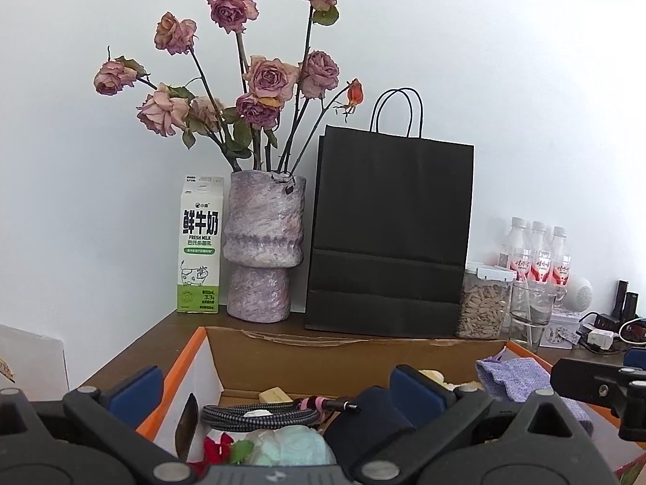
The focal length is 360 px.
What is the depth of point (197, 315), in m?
0.58
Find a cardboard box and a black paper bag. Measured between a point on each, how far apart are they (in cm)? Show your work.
Cardboard box: at (199, 250), depth ≈ 58.1 cm
Black paper bag: at (393, 200), depth ≈ 53.0 cm
Gap across the image ≈ 31.9 cm
Depth gap = 58.1 - 53.0 = 5.1 cm
Distance = sqrt(gap across the image^2 + depth gap^2) = sqrt(31.9^2 + 5.1^2) = 32.3 cm
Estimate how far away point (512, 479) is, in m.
0.05
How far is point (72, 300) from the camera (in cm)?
73.1
